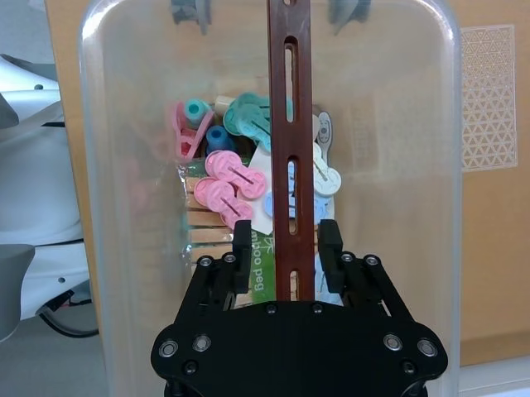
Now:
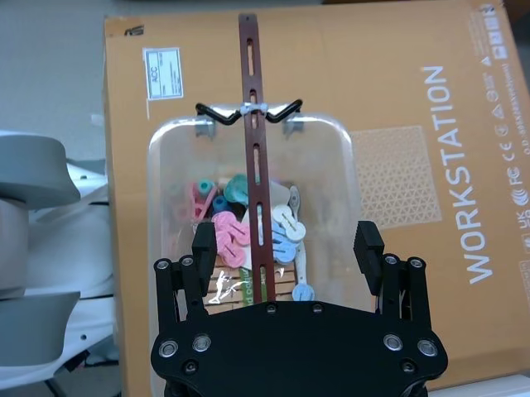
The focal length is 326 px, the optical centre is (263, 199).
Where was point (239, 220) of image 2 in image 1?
[246, 163]
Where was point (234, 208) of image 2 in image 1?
[238, 144]
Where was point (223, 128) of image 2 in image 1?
[223, 5]
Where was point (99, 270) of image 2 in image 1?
[68, 210]
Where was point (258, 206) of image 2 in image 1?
[291, 162]
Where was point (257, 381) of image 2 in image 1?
on the gripper
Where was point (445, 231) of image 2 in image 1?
[518, 180]
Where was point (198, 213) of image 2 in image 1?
[185, 150]
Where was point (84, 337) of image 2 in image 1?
[62, 279]
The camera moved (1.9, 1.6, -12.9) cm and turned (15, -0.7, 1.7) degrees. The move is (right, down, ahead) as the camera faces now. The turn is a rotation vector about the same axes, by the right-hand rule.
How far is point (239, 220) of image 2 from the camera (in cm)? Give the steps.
Same point in image 1: (246, 163)
Lens distortion: small
Without the rotation = (246, 163) rotated by (-15, 0.7, -1.7) degrees = (250, 249)
Disparity in y = 249 - 220 = 29 px
Pixels from centre = 249 - 199 = 50 px
Depth = (focal length · move down - pixels from centre · move ahead) / disparity = (326 · 1.6 - 50 · (-12.9)) / 29 = (521.6 - (-645)) / 29 = 1166.6 / 29 = 40.2 cm
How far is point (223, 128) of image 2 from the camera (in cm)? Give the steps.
Same point in image 1: (223, 5)
Lens distortion: small
Without the rotation = (223, 5) rotated by (-15, 0.7, -1.7) degrees = (227, 108)
Disparity in y = 108 - 128 = -20 px
Pixels from centre = 108 - 199 = -91 px
Depth = (focal length · move down - pixels from centre · move ahead) / disparity = (326 · 1.6 - (-91) · (-12.9)) / (-20) = (521.6 - 1173.9) / (-20) = -652.3 / (-20) = 32.6 cm
